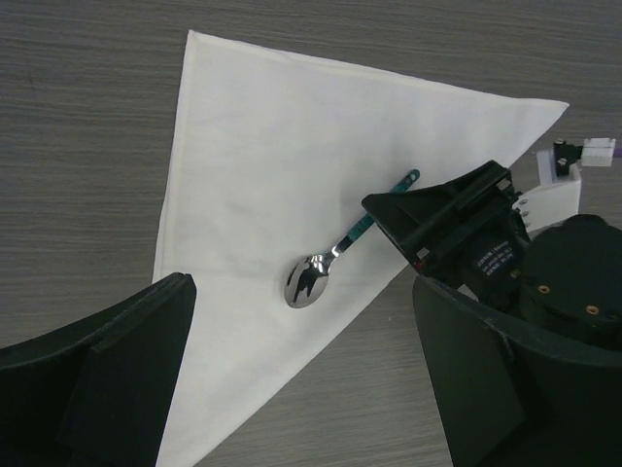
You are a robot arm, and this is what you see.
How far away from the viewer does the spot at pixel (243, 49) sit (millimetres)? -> 407 millimetres
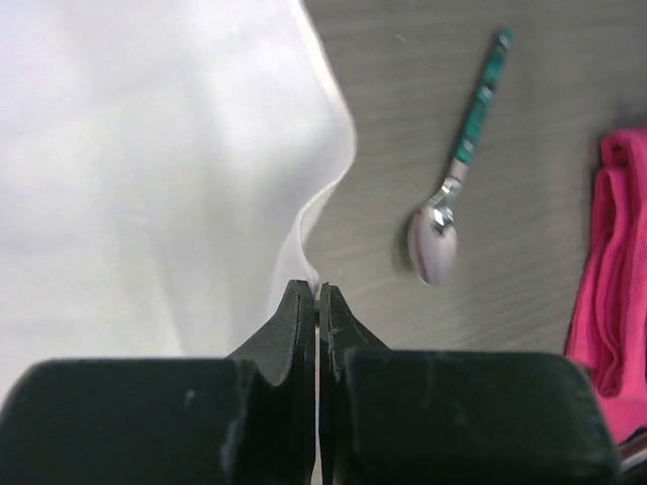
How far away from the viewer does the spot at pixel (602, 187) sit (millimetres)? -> 347 millimetres
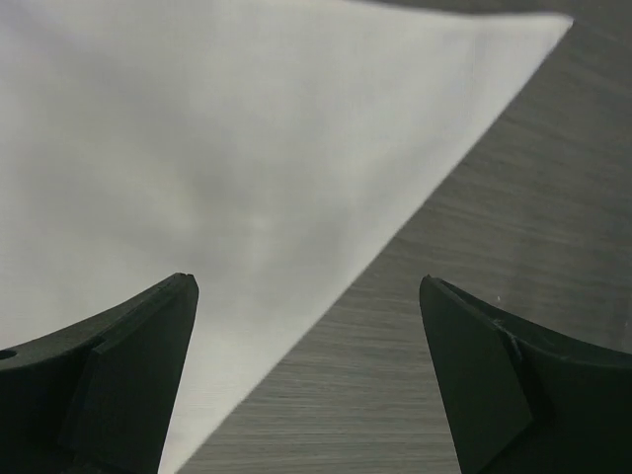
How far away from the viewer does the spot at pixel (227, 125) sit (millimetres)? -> 212 millimetres
